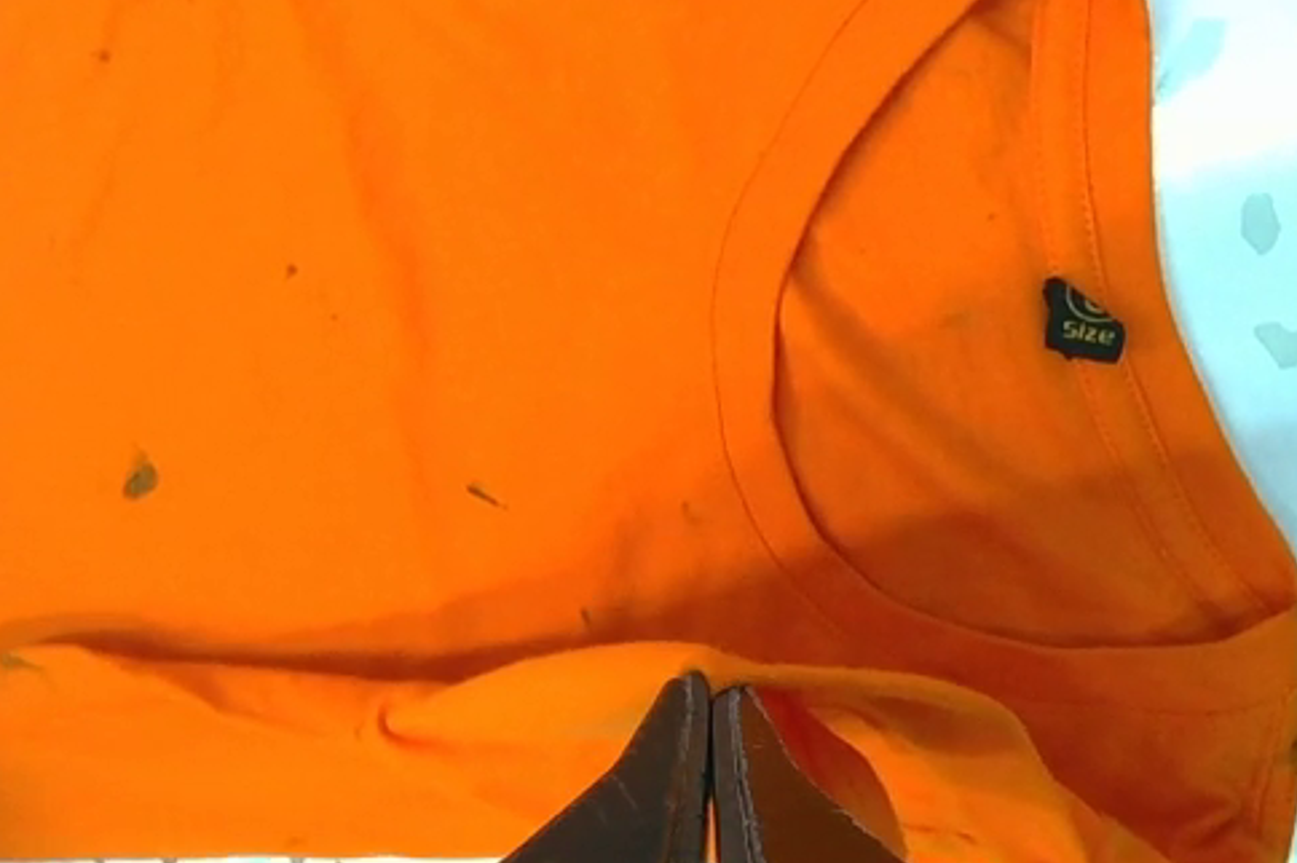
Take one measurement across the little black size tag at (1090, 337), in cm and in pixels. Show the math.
Physical size: about 1.8 cm
Edge pixels: (1045, 304), (1116, 357)
Apparent size = sqrt((1116 - 1045)^2 + (357 - 304)^2) = 89 px
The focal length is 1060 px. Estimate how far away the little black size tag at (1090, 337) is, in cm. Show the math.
Depth = focal length * physical size / apparent size = 1060 * 1.8 / 89 = 21.4 cm
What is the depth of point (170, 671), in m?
0.378
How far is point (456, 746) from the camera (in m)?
0.318
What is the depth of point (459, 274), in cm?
28.7
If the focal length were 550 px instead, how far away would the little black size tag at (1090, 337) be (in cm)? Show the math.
Depth = focal length * physical size / apparent size = 550 * 1.8 / 89 = 11.1 cm
